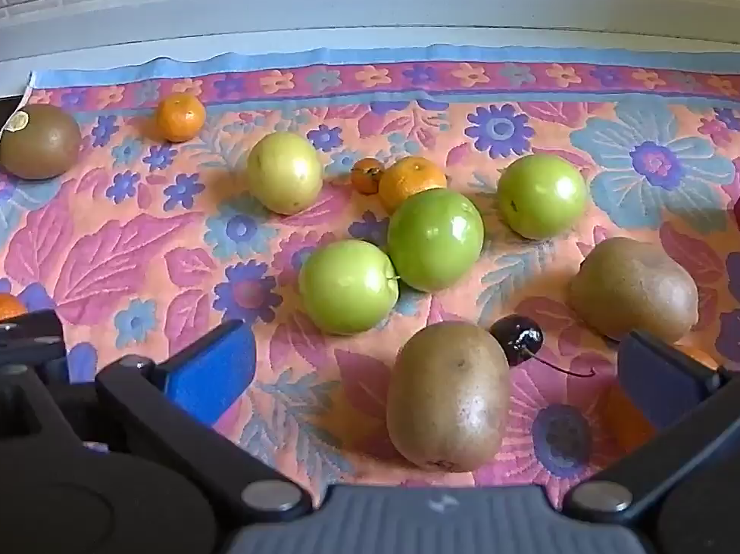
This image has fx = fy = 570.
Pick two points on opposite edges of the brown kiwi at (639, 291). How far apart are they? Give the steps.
True span ≈ 5.1 cm
Edges: (610, 338), (664, 252)
Apparent span = sqrt((664 - 610)^2 + (338 - 252)^2) = 102 px
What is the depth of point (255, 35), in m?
0.479
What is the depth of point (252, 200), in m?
0.344
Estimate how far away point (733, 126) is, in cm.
41.6
